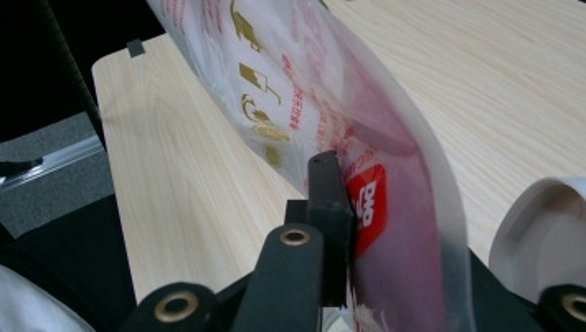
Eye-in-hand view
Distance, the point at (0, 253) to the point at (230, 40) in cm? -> 41.4
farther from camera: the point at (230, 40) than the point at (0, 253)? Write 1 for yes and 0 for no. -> 0
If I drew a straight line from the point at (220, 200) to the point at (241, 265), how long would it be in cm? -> 6.9
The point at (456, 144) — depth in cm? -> 32.6
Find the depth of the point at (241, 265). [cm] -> 28.7
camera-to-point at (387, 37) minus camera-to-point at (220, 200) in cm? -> 12.0
